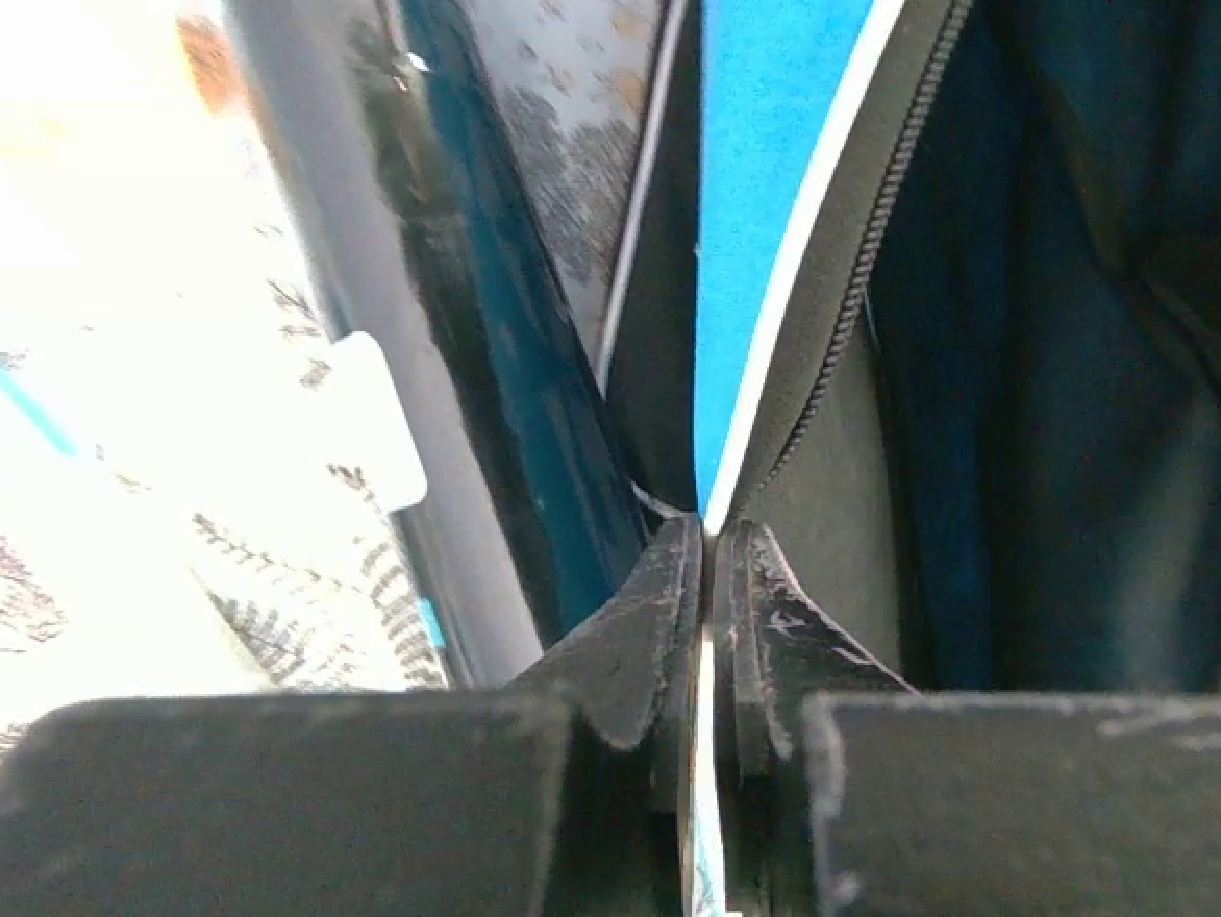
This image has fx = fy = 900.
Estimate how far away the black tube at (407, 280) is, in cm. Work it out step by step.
True size ≈ 5.6 cm
Edges: (327, 308), (536, 237)
Size in pixels = √((536 - 327)² + (308 - 237)²) = 221 px
Depth = focal length × true size / size in pixels = 900 × 5.6 / 221 = 22.8 cm
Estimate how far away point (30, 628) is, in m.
0.222
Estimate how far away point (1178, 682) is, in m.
0.233
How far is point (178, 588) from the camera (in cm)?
23.8
